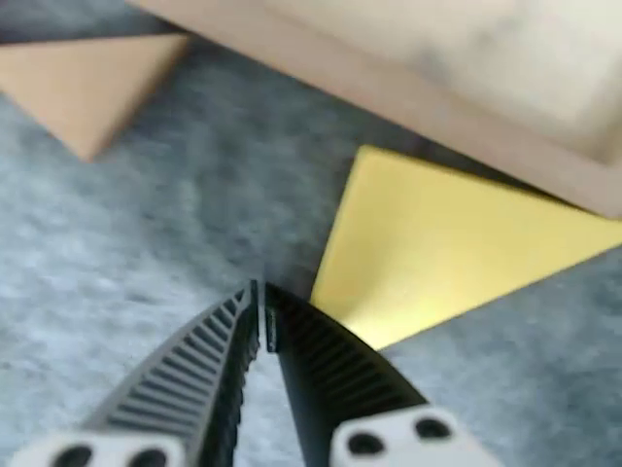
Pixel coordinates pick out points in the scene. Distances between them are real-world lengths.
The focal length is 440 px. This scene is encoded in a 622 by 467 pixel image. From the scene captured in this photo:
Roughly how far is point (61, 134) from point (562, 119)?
121 millimetres

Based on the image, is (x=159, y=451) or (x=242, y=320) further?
(x=242, y=320)

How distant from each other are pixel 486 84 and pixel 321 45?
3.9 centimetres

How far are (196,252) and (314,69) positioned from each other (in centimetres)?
6.0

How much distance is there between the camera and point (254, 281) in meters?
0.126

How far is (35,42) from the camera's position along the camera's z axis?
102 mm

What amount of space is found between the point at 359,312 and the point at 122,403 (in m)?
0.068

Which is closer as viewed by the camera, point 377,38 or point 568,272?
point 377,38

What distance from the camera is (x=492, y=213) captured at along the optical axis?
0.376 feet

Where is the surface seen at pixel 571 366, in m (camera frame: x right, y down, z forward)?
(0.080, 0.039, 0.135)

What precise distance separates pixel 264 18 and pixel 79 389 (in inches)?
5.06

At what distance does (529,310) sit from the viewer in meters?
0.128

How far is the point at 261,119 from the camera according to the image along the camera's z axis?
11.0 cm

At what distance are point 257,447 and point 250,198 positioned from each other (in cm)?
8.9

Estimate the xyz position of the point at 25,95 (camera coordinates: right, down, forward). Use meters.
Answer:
(-0.068, -0.034, 0.106)

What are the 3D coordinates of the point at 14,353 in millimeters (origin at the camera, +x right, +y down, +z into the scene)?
(-95, 37, 141)

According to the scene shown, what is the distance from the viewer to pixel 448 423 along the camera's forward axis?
7.5 centimetres

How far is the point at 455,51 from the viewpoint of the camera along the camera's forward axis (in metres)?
0.100

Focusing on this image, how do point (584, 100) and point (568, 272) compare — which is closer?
point (584, 100)

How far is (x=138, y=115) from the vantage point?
11.1 centimetres

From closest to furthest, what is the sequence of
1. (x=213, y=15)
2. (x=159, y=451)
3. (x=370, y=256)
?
1. (x=159, y=451)
2. (x=213, y=15)
3. (x=370, y=256)

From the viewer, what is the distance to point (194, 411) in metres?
0.083

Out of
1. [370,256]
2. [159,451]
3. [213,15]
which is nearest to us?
[159,451]
